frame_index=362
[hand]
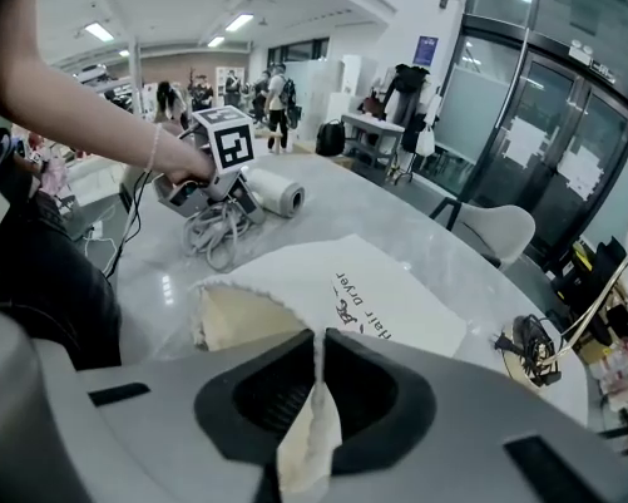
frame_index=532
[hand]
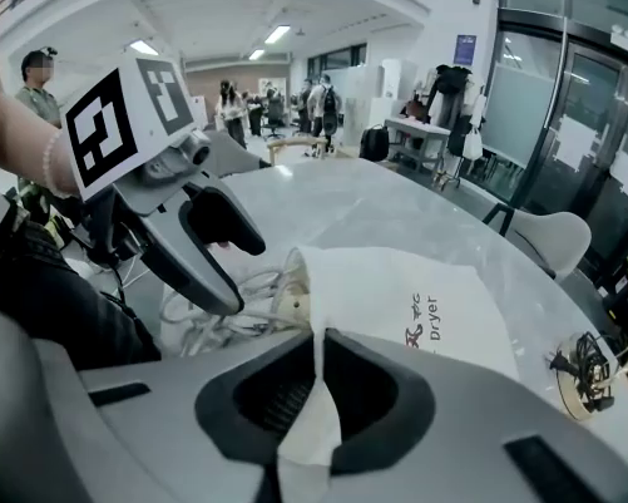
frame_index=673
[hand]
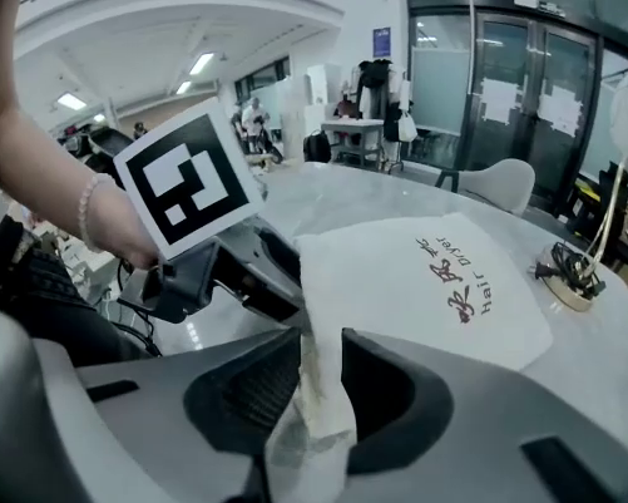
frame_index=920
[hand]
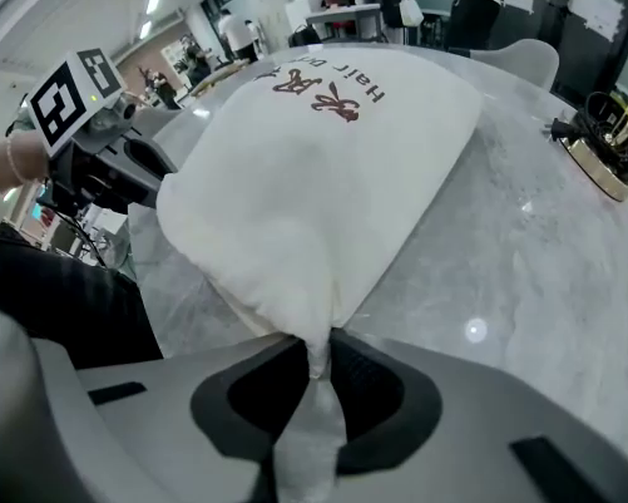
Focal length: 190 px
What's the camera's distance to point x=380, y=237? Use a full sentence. Relative to the camera, point x=380, y=237 sits at a depth of 0.12 m.
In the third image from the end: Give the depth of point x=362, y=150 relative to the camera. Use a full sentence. The camera is separated from point x=362, y=150 by 2.00 m.
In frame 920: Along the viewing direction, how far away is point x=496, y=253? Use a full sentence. Seen from the camera, point x=496, y=253 lies at a depth of 0.10 m.
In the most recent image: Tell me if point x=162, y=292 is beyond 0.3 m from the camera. No
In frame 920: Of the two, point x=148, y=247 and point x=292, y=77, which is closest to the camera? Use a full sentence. Depth-wise, of point x=148, y=247 and point x=292, y=77, the nearer is point x=292, y=77.
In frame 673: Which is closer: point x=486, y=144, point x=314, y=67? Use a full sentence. Looking at point x=486, y=144 and point x=314, y=67, the camera sits closer to point x=486, y=144.
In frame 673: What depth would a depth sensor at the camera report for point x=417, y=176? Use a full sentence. The distance between the camera and point x=417, y=176 comes out to 2.45 m.
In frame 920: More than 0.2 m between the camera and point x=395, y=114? No
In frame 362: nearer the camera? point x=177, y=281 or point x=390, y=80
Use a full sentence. For point x=177, y=281 versus point x=390, y=80, closer to the camera is point x=177, y=281.
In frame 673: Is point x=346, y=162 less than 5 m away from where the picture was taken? Yes
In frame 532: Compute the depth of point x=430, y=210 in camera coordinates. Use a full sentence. The distance between the camera and point x=430, y=210 comes out to 0.41 m.
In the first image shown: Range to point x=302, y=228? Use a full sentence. Point x=302, y=228 lies at roughly 0.37 m from the camera.
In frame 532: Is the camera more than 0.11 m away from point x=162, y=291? Yes
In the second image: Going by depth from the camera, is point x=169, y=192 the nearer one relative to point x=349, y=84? Yes
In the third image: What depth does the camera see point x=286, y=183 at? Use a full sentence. Looking through the camera, point x=286, y=183 is about 0.56 m away.
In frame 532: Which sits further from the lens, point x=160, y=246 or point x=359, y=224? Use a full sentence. Of point x=359, y=224 and point x=160, y=246, the one sitting further away is point x=359, y=224.
